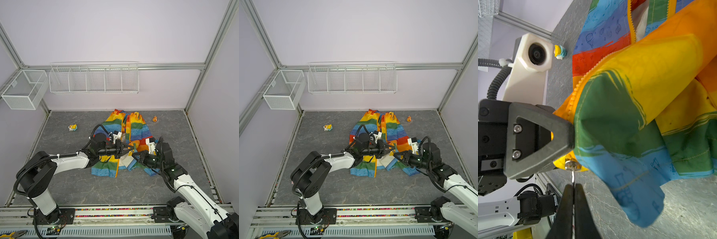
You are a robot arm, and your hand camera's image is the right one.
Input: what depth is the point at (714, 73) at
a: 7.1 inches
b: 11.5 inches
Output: a: 7.1 inches
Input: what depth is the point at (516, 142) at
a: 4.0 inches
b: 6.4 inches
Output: a: 4.0 inches
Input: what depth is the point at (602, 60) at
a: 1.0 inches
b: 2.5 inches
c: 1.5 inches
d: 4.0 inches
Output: d: 4.0 inches
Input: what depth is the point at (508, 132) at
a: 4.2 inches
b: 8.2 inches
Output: a: 4.2 inches
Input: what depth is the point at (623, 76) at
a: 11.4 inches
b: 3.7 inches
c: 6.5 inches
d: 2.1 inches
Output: b: 3.7 inches
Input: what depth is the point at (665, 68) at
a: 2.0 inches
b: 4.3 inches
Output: b: 4.3 inches
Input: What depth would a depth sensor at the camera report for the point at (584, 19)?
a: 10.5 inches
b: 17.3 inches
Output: b: 17.3 inches
